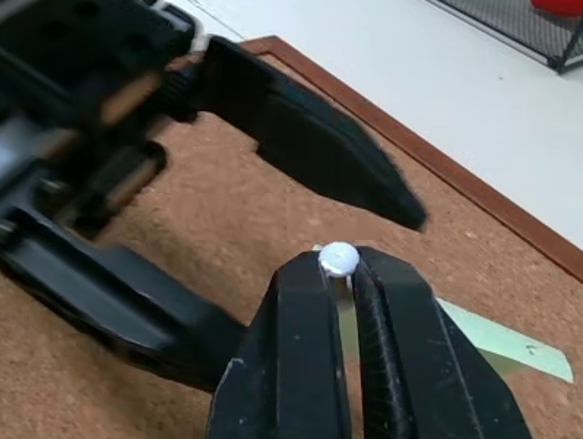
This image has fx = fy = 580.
The surface at 301,366 has a depth from the camera of 6.6 centimeters.
The surface at 456,13 is at a depth of 45.8 centimeters.
The depth of the surface at 3,190 is 11.7 centimeters.
Measured from the camera, the closer of the surface at 246,89 and the surface at 453,70 is the surface at 246,89.
